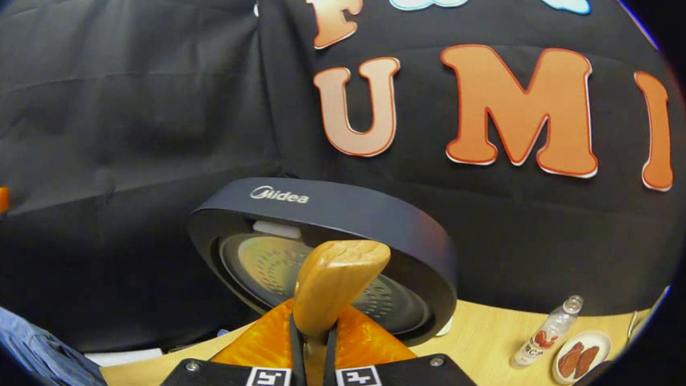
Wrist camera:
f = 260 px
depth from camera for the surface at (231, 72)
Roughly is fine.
32 in
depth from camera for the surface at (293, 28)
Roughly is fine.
30 in
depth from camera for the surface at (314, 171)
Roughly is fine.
35 in
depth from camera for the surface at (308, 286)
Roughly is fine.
4 in
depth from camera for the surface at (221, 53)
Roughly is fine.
31 in
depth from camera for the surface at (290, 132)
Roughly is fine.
36 in
